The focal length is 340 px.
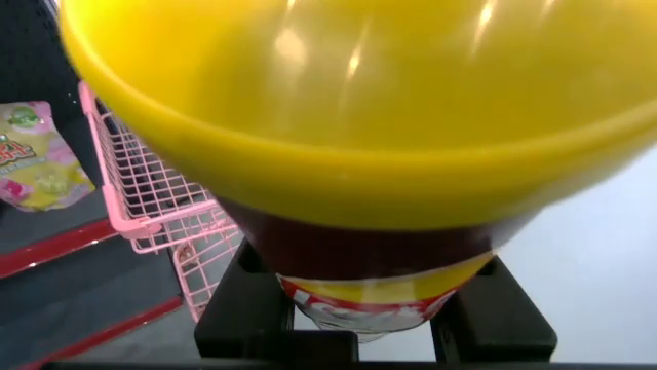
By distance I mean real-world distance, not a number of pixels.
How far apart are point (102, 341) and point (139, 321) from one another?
4.04 inches

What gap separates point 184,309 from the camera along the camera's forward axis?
103.3cm

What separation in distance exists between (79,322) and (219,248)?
0.397 meters

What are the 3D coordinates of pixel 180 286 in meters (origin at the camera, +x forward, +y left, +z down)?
(0.985, 0.419, 0.286)

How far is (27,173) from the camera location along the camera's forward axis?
0.578 meters

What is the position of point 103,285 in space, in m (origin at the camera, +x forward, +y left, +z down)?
(0.954, 0.623, 0.274)

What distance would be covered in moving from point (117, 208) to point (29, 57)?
1.479 ft

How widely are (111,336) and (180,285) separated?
21.6 centimetres

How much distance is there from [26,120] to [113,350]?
2.382 feet

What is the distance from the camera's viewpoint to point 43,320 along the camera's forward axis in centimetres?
89.4

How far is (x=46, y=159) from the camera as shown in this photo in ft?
1.885

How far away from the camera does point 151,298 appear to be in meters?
0.959

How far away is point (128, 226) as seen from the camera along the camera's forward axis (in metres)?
0.423

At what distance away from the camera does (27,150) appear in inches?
21.75

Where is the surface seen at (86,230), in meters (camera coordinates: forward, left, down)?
(0.645, 0.453, 0.081)

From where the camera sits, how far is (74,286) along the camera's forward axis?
3.094 ft

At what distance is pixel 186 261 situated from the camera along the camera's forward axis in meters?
0.983
